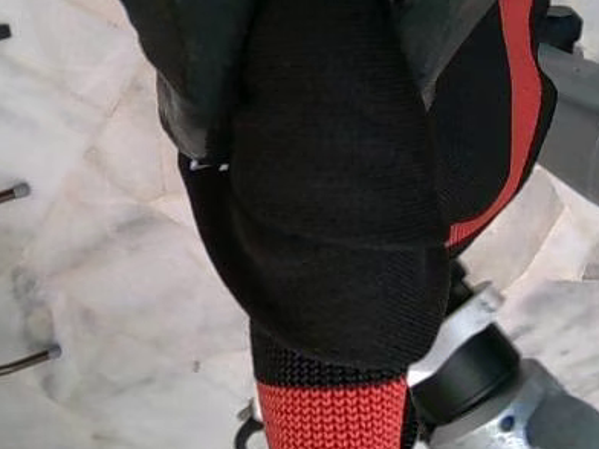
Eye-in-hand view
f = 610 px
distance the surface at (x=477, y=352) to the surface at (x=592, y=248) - 88.3cm
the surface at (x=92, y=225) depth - 110.5cm
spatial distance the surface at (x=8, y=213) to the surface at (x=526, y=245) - 92.2cm
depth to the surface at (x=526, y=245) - 107.3cm
